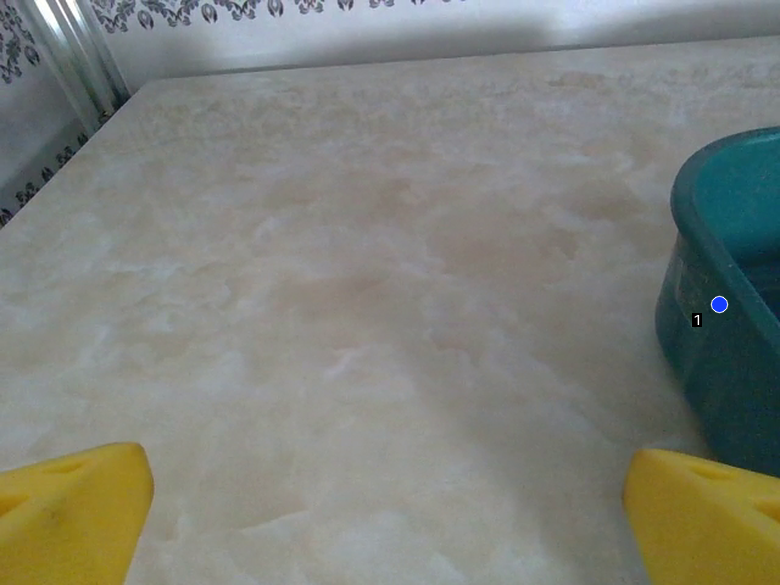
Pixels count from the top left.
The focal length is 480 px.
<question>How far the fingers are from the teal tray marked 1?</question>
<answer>Measured from the fingertips, the teal tray marked 1 is 0.097 meters away.</answer>
